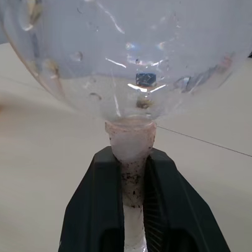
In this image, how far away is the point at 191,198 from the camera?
6.7 centimetres

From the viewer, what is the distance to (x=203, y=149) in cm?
19.9

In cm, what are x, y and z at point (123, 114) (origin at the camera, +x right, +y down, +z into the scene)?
(-0.1, -0.3, 7.1)

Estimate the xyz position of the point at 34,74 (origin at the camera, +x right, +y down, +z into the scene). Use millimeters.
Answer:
(-28, -16, 73)

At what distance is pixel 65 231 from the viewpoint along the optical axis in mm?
59

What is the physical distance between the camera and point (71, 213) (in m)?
0.06

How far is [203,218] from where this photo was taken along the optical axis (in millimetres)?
64

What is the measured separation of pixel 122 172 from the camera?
0.263 ft

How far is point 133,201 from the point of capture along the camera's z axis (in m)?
0.08

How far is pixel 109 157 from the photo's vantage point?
80mm

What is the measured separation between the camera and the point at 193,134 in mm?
217
